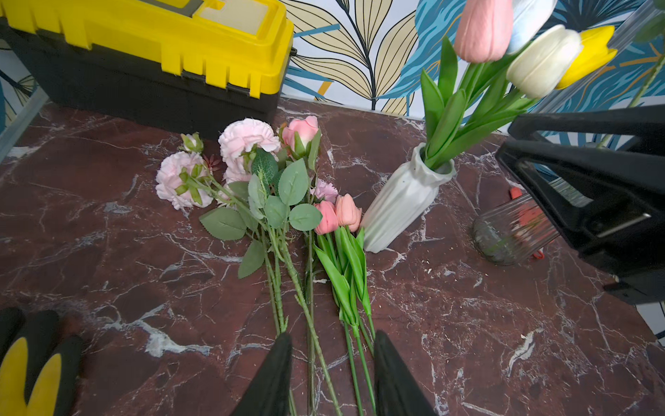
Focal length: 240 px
Which one is more in the foreground, pixel x=207, y=142 or pixel x=250, y=193? -> Pixel x=250, y=193
For this image, determine the depth of pixel x=57, y=367. -> 215 mm
depth from camera for pixel x=387, y=313 -> 354 mm
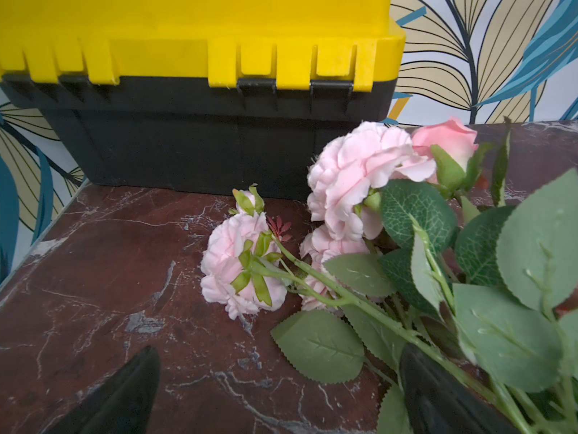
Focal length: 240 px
Which one is more in the foreground, pixel x=246, y=224 or pixel x=121, y=409? -> Pixel x=121, y=409
For this image, determine the depth of pixel x=406, y=293. -> 131 mm
depth from camera for pixel x=365, y=388 -> 165 mm
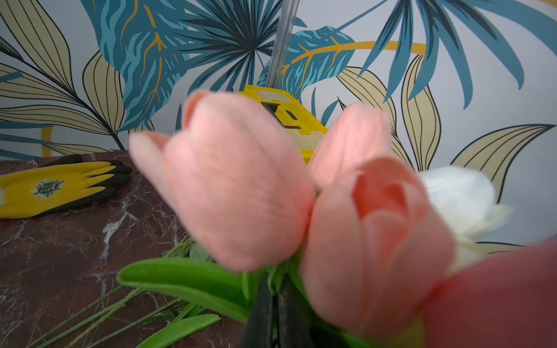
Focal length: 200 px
Which one is more in the foreground, pixel x=192, y=324 or pixel x=47, y=167? -> Pixel x=192, y=324
For this image, determine the depth of pixel x=388, y=37. -> 396 mm
depth from camera for pixel x=319, y=70 -> 534 mm
